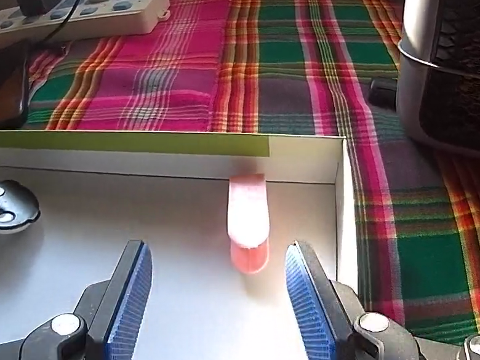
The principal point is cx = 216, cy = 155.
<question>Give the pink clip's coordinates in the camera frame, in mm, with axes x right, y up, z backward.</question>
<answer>(15, -16, -177)</answer>
